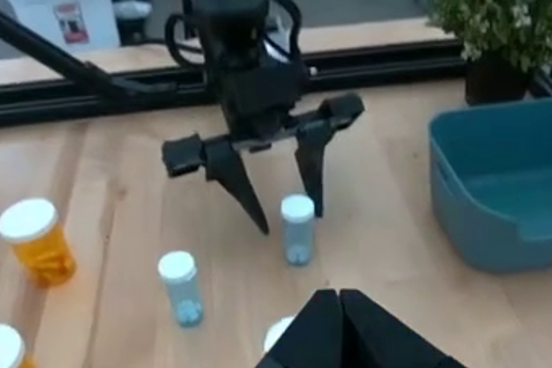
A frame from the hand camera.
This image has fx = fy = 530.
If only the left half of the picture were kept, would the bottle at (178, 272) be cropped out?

No.

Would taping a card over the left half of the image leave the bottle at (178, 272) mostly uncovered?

No.

